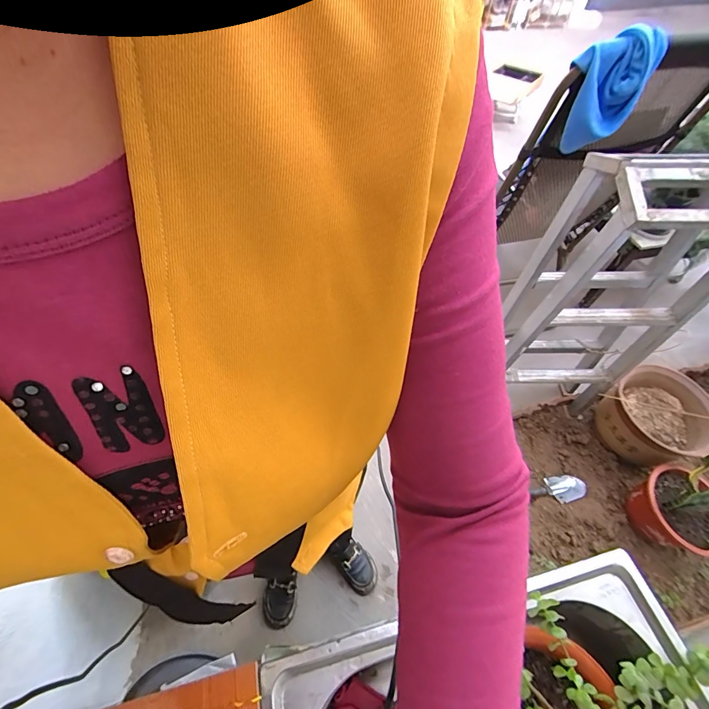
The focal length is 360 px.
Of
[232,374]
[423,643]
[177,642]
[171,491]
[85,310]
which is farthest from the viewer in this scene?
[177,642]

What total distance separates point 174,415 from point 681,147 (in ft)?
4.522

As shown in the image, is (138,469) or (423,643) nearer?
(138,469)

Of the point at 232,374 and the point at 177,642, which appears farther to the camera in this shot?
the point at 177,642

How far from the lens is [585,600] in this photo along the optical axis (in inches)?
19.81

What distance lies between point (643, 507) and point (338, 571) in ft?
3.353

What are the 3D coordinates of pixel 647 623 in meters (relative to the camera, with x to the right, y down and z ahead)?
(0.392, 0.360, 0.485)

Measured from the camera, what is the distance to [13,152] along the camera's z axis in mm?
113

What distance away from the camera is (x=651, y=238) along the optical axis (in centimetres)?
127.4

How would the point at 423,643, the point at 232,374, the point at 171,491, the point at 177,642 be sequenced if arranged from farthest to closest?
the point at 177,642
the point at 423,643
the point at 171,491
the point at 232,374

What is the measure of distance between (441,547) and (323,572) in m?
1.103

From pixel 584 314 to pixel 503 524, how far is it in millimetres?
908

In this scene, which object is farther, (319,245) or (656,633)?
(656,633)

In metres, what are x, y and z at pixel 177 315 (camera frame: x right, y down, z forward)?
(-0.070, -0.015, 0.143)

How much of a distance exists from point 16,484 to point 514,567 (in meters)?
0.257

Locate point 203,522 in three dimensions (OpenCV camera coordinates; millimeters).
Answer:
(-74, 82, 176)

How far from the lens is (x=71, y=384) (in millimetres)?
145

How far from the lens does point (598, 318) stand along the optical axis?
0.939 meters

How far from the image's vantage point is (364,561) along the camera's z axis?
1.147m

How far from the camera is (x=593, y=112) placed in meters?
0.734

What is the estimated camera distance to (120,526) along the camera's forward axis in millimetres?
176

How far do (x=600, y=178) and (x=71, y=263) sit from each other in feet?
2.902

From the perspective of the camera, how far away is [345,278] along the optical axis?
15.0 cm
